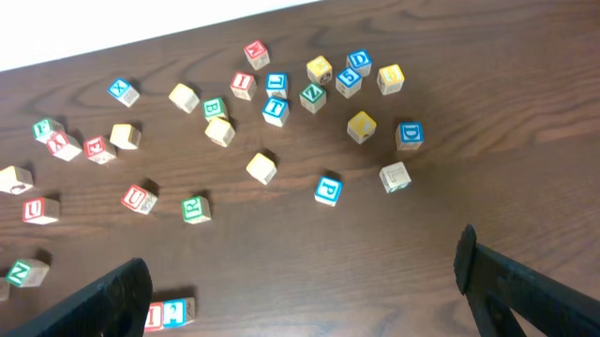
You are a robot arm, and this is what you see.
What would you say the width of the plain yellow cube at pixel column 361, row 124 is?
A) 13 millimeters
B) 38 millimeters
C) 26 millimeters
D) 18 millimeters
=> B)
From this vantage point, how far off is the plain yellow cube at pixel column 361, row 124?
A) 710 millimeters
B) 1134 millimeters
C) 1811 millimeters
D) 445 millimeters
=> D)
what is distance between the block at pixel column 122, row 90 and the plain yellow cube at pixel column 361, row 124
A) 395 millimeters
B) 708 millimeters
=> A)
depth of the block at pixel column 122, row 90
A) 329 millimeters
B) 504 millimeters
=> B)
